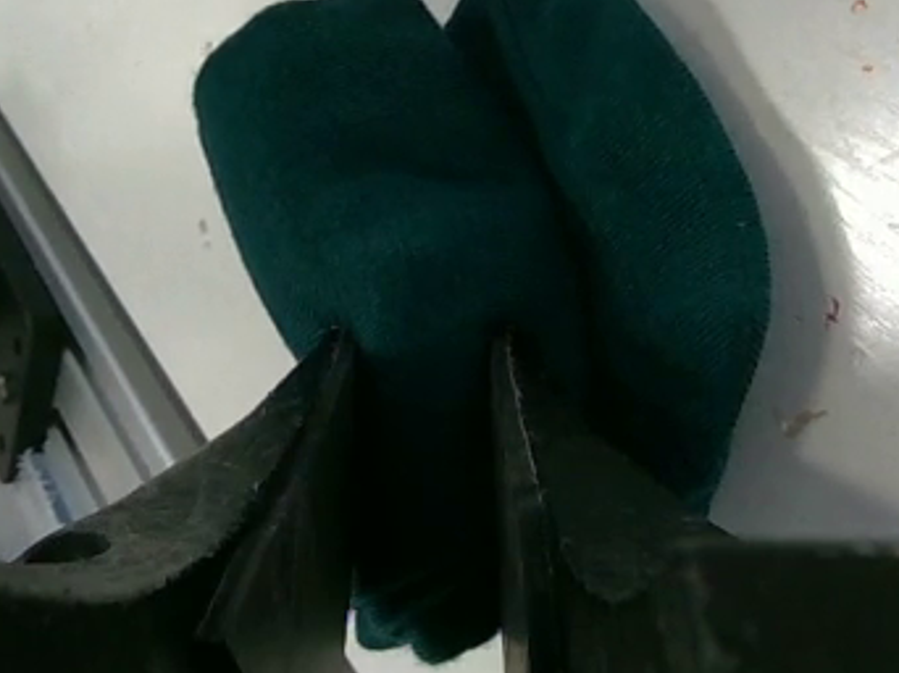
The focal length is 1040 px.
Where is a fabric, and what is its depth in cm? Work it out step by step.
Pixel: (524, 172)
Edge pixels: (299, 352), (755, 208)
Apparent size = √((755 − 299)² + (352 − 208)²) = 478 px
Real size ≈ 6.5 cm
Distance = focal length × real size / apparent size = 1040 × 6.5 / 478 = 14.1 cm
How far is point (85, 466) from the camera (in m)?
0.312
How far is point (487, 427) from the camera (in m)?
0.136
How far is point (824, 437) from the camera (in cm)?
12.7
